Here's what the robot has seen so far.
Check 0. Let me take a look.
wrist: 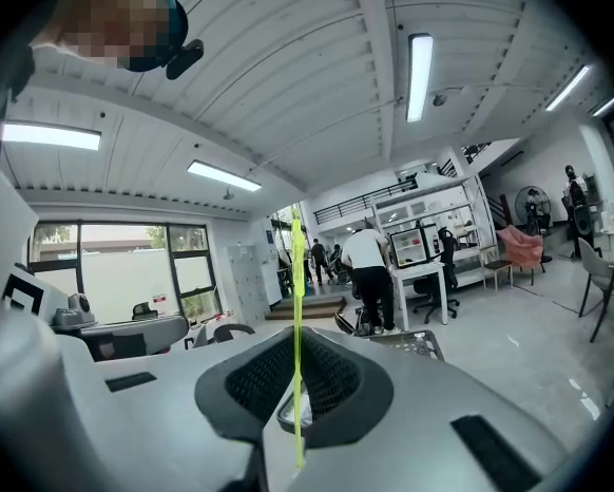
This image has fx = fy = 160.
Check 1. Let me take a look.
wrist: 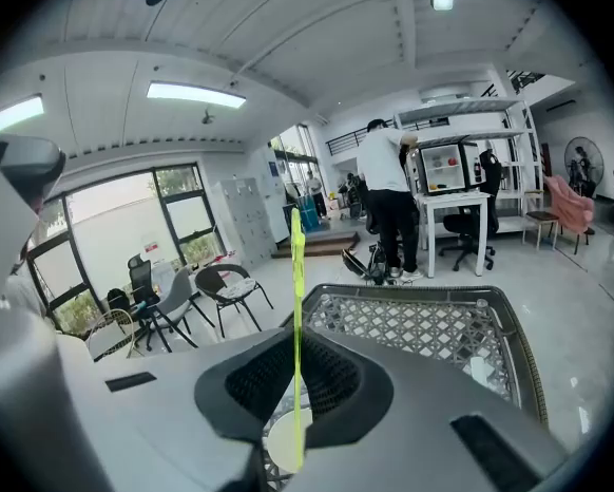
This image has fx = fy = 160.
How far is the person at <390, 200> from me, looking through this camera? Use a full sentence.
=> The person at <390, 200> has a depth from the camera of 1.32 m.
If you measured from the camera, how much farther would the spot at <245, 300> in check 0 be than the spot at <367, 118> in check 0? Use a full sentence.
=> From the camera, the spot at <245, 300> in check 0 is more distant than the spot at <367, 118> in check 0 by 1.26 m.
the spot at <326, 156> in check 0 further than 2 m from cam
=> Yes
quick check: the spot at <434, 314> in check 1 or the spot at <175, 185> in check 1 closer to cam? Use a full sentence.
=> Out of the spot at <434, 314> in check 1 and the spot at <175, 185> in check 1, closest to the camera is the spot at <434, 314> in check 1.
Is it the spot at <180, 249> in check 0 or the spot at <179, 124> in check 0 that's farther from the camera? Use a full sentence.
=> Depth comparison of the spot at <180, 249> in check 0 and the spot at <179, 124> in check 0: the farther is the spot at <180, 249> in check 0.
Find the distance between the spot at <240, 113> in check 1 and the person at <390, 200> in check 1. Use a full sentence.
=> A straight line from the spot at <240, 113> in check 1 to the person at <390, 200> in check 1 would be 2.86 m long.
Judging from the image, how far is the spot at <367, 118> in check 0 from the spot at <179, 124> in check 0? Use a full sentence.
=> A string stretched from the spot at <367, 118> in check 0 to the spot at <179, 124> in check 0 would measure 2.35 m.
